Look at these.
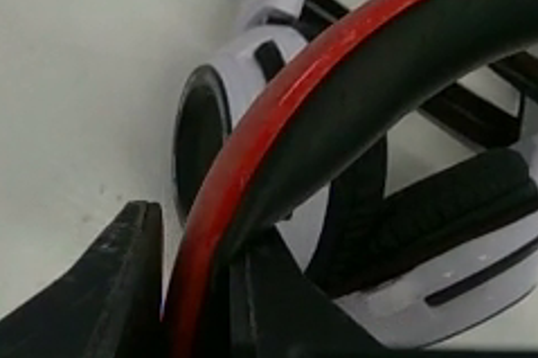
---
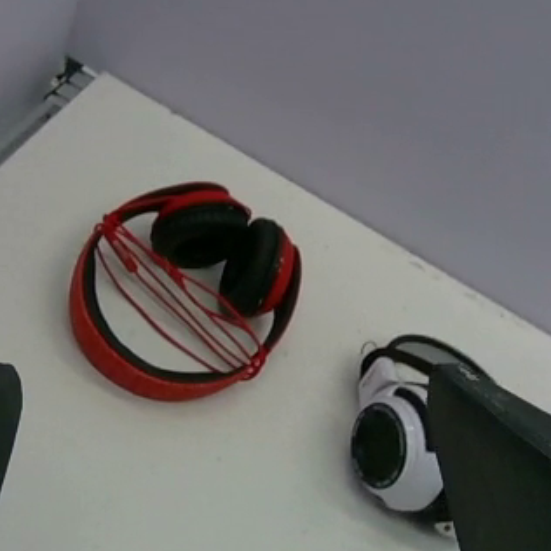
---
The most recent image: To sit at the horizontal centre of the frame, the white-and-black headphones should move left.
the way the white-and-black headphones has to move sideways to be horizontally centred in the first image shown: left.
